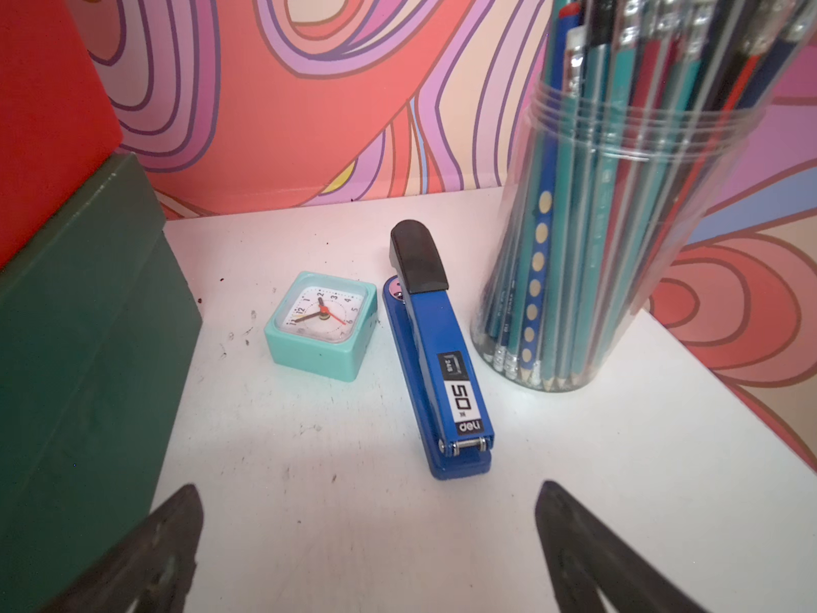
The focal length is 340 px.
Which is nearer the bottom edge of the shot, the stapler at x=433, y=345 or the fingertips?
the fingertips
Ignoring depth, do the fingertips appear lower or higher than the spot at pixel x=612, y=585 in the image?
higher
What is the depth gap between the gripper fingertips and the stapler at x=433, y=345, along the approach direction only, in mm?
97 millimetres
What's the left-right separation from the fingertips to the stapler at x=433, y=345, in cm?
3.2 centimetres to the right
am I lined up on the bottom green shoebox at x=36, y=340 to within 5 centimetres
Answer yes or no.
no
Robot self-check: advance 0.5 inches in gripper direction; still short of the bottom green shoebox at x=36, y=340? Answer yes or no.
yes
